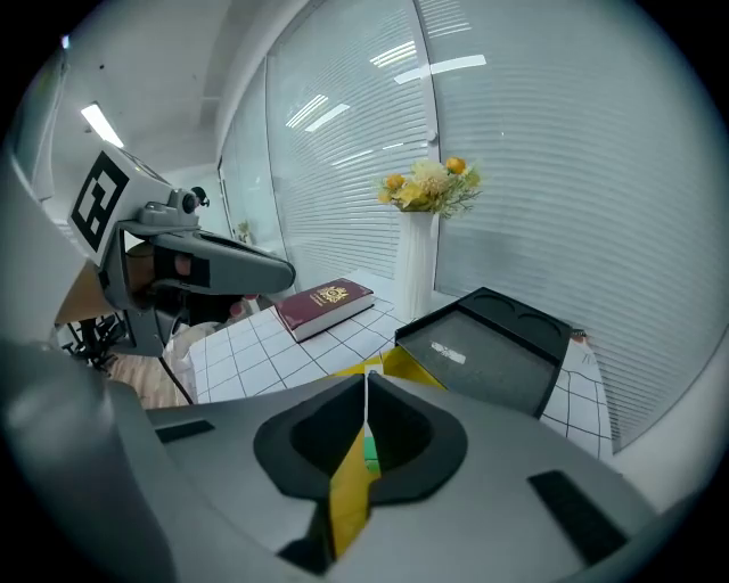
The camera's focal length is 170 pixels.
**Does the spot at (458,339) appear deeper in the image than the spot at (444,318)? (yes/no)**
no

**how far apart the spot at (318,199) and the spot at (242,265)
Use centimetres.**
79.5

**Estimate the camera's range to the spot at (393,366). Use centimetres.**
26.6

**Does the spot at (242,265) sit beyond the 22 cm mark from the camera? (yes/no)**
no

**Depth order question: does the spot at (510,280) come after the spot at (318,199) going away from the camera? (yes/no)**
no

